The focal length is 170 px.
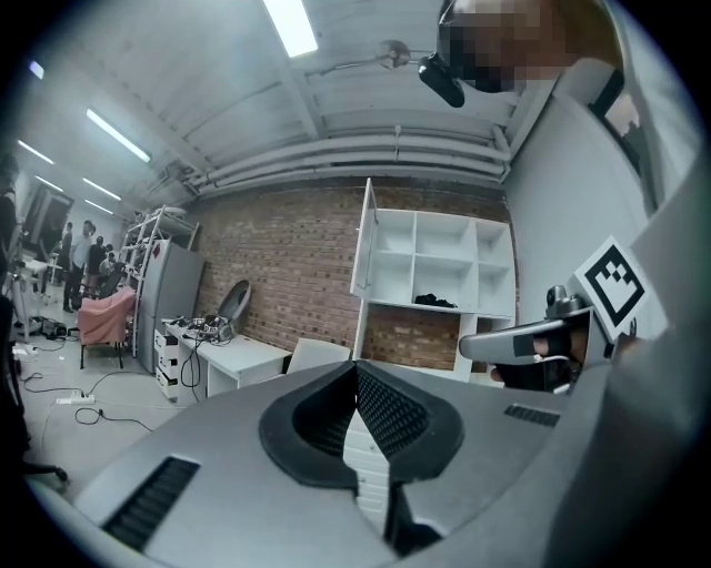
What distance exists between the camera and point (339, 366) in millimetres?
98

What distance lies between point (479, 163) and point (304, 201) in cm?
172.6

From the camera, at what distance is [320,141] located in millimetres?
1215

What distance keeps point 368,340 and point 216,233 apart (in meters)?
2.331

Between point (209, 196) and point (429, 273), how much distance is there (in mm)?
3380

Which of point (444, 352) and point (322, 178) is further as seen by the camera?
point (322, 178)

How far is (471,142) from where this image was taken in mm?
1192

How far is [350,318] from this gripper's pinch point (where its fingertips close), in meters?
1.240

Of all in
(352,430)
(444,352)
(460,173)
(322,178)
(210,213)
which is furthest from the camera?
(210,213)

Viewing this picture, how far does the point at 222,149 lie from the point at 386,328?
2.958m

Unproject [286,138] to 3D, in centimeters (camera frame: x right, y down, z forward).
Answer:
(-77.1, -162.4, 148.6)

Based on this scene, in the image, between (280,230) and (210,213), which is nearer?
(280,230)

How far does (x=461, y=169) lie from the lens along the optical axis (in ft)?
4.115

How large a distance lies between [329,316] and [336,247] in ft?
1.985

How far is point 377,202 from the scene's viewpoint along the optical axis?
150.0 cm

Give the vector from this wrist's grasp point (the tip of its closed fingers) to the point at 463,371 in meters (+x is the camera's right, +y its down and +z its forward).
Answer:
(0.684, 0.521, 0.758)

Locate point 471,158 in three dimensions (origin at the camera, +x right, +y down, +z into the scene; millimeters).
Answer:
(1057, -1102, 1119)

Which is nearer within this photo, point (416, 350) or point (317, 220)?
point (416, 350)

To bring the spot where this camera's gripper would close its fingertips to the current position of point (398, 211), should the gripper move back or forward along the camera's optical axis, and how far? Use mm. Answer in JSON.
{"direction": "forward", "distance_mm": 992}

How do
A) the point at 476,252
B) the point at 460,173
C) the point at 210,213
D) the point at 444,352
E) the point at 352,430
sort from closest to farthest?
the point at 352,430 < the point at 476,252 < the point at 444,352 < the point at 460,173 < the point at 210,213

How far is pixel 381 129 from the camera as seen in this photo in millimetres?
1330

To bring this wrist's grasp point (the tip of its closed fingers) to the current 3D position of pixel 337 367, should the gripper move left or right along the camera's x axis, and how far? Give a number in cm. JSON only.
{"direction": "left", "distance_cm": 1.8}

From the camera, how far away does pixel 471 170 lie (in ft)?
4.049

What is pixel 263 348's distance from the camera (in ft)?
4.103

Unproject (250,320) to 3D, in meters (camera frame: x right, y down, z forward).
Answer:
(-1.024, 0.395, 1.484)

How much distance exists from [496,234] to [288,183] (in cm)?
216.9

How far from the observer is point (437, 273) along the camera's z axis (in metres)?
1.193
